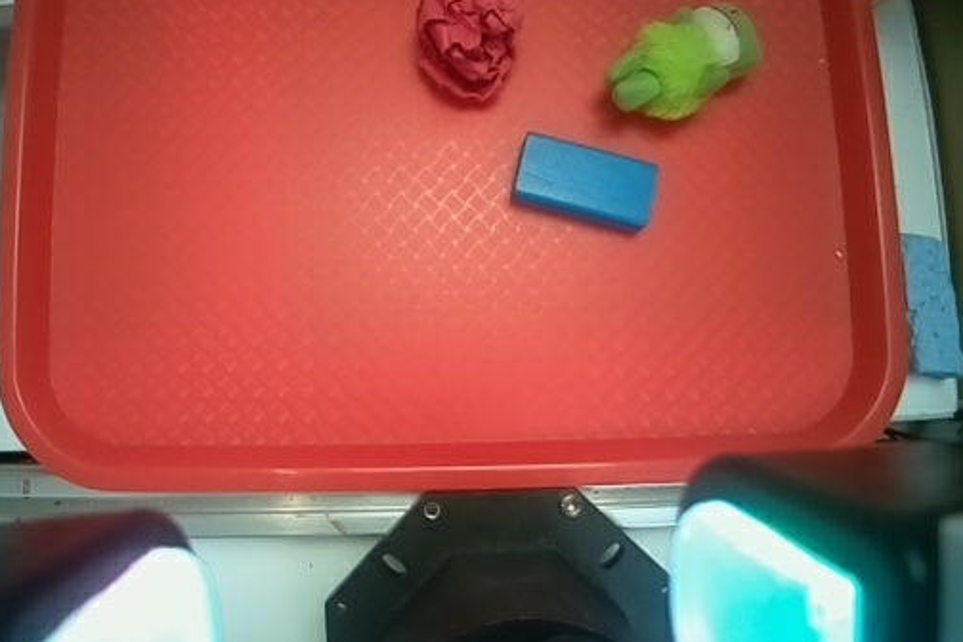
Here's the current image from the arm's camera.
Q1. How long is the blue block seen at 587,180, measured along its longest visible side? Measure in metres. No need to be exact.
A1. Approx. 0.06 metres.

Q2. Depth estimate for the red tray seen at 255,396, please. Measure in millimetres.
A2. Approx. 291 millimetres.

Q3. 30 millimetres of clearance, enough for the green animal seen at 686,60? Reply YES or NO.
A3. NO.

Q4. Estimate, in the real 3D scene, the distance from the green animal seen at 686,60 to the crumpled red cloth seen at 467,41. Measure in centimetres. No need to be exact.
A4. Approx. 10 centimetres.

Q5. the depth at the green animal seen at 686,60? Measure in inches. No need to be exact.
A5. Approx. 11 inches.

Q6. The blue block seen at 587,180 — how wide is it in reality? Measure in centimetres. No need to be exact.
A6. Approx. 3 centimetres.

